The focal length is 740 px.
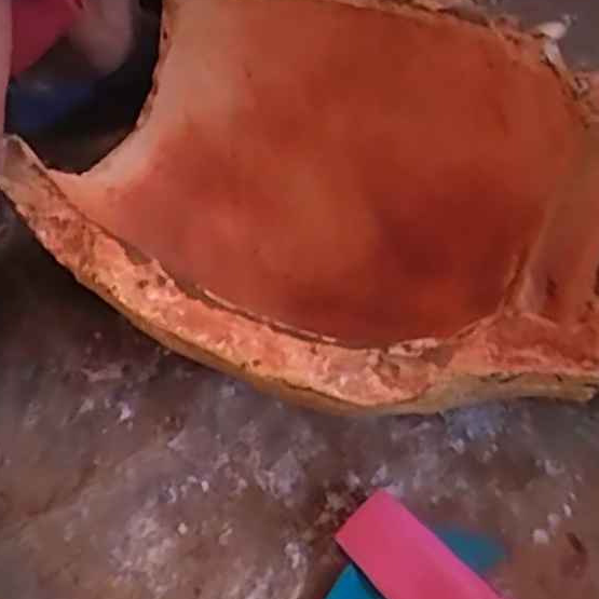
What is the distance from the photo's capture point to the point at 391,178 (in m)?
0.513

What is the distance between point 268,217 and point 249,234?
1.9 centimetres

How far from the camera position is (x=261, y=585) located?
407 millimetres

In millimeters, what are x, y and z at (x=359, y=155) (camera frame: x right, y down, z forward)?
(43, -102, 521)

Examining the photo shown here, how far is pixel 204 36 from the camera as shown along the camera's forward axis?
51.6 cm

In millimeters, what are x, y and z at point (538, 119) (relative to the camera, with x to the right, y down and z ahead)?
(144, -109, 446)

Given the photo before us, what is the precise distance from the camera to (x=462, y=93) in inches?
19.12

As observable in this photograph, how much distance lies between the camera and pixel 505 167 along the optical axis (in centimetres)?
47.0

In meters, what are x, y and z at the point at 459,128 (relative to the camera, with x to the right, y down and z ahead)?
(0.106, -0.114, 0.488)

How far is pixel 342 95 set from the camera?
0.519 meters

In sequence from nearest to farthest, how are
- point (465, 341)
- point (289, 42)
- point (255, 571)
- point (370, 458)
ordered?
point (465, 341)
point (255, 571)
point (370, 458)
point (289, 42)

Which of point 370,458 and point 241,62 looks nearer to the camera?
point 370,458

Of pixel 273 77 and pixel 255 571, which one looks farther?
pixel 273 77

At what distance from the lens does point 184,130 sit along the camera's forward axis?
0.524 metres

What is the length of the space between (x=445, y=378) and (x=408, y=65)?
264 millimetres

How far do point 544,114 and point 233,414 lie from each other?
0.861ft

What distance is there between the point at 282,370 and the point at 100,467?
0.183m

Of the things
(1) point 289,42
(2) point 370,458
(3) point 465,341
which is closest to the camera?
(3) point 465,341

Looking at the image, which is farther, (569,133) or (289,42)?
(289,42)

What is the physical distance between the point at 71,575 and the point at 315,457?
150mm

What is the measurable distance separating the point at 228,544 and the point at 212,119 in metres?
0.290

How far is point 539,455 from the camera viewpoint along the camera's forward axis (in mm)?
456

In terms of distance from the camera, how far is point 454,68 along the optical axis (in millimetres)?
486
